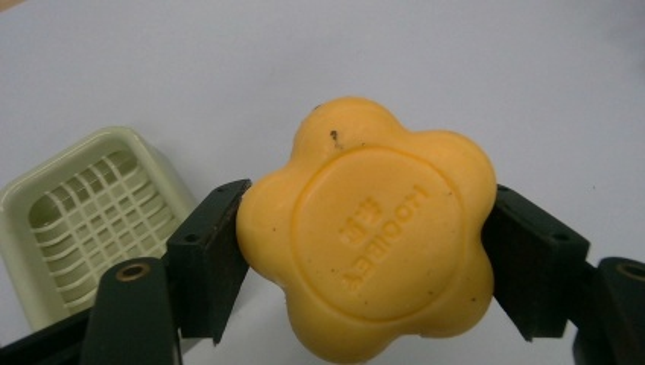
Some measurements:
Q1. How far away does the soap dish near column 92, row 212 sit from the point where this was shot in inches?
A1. That's 7.3in.

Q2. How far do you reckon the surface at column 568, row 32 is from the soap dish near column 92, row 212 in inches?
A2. My estimate is 13.6in.

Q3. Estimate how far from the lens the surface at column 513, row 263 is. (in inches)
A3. 3.0in or so.

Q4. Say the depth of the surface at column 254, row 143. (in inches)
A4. Roughly 8.5in.

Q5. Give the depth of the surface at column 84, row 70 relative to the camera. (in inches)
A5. Roughly 9.7in.

